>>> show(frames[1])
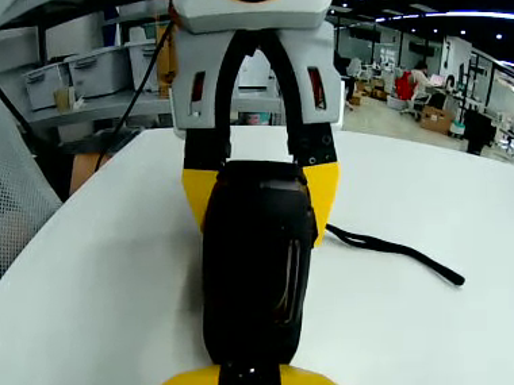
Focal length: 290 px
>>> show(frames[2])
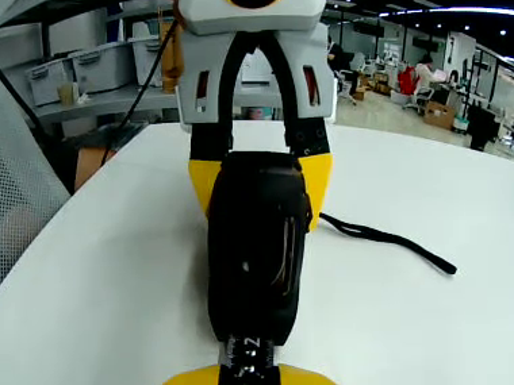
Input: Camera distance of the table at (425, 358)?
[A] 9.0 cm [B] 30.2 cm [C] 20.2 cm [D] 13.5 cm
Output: [D]
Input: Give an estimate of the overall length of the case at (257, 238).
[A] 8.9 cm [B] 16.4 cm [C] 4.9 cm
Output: [A]
